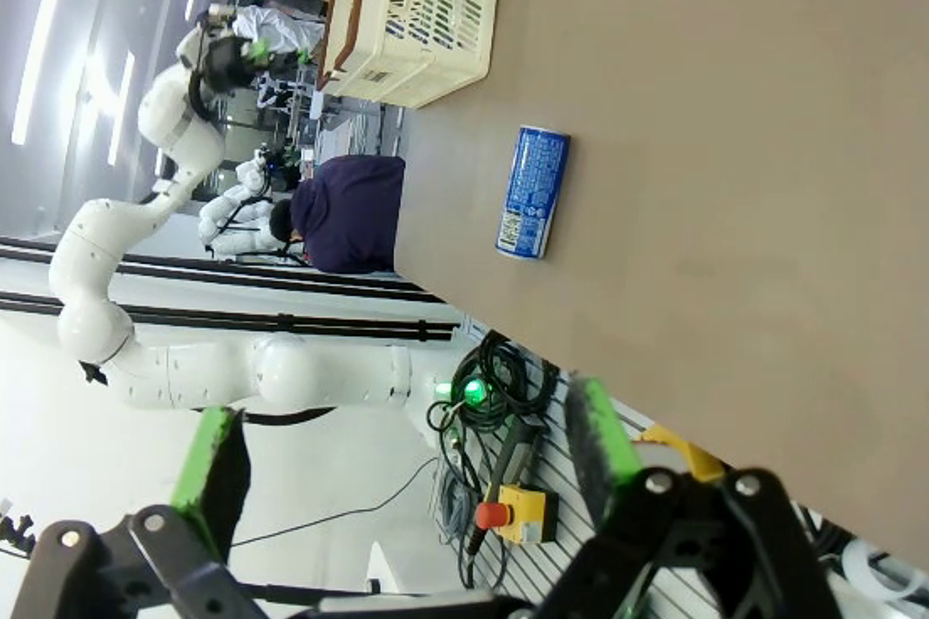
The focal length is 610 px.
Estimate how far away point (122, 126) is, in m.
3.753
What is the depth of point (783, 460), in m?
0.293
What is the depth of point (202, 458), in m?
0.122
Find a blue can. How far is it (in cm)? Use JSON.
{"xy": [534, 194], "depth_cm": 59.3}
